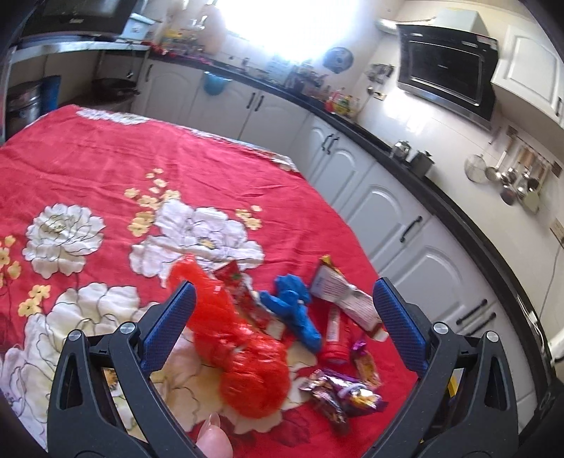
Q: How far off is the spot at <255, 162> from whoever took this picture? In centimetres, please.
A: Approximately 52.9 cm
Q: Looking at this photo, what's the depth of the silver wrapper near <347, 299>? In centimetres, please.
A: Approximately 25.3 cm
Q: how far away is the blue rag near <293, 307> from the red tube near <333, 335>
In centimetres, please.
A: Approximately 6.5 cm
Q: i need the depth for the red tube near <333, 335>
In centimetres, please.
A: Approximately 22.6 cm
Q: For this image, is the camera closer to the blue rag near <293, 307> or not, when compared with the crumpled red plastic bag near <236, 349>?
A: Nope
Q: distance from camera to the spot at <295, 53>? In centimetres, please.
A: Approximately 157.6 cm
